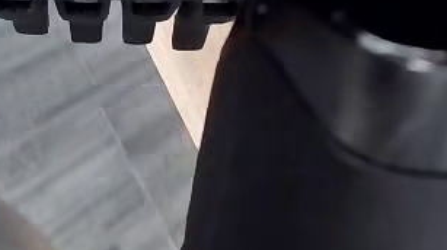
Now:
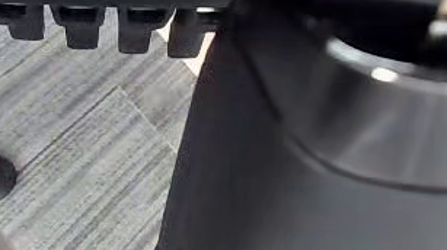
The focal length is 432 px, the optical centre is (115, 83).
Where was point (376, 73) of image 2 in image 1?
moved
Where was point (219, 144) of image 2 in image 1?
on the gripper
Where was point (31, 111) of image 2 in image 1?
[6, 110]
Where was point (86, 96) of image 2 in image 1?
[65, 106]
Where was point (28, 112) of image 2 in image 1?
[3, 111]
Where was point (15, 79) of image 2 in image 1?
out of view
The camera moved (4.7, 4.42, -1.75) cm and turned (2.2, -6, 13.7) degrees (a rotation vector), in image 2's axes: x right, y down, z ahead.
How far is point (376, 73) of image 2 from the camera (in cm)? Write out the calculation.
In image 1: it moved, so can't triangulate
Depth by eye: about 4.3 cm
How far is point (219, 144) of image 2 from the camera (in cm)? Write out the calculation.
In image 1: it moves with the camera, so can't triangulate
Depth by eye: about 6.1 cm
